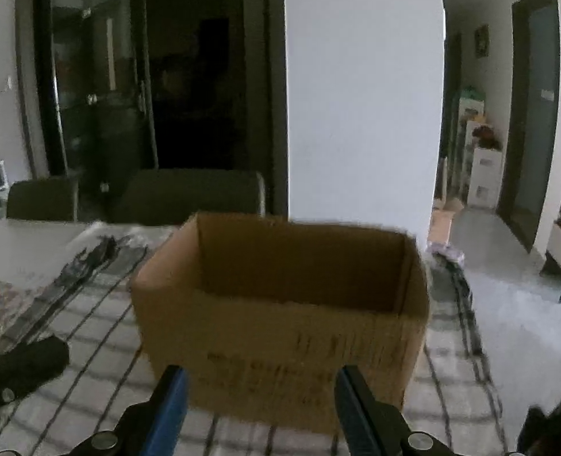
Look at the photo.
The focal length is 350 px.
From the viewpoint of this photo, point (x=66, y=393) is 0.32 metres away.
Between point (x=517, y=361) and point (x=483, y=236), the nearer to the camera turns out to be point (x=517, y=361).
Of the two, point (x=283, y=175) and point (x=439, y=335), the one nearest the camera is point (x=439, y=335).
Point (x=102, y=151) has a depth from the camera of 1.74 metres.
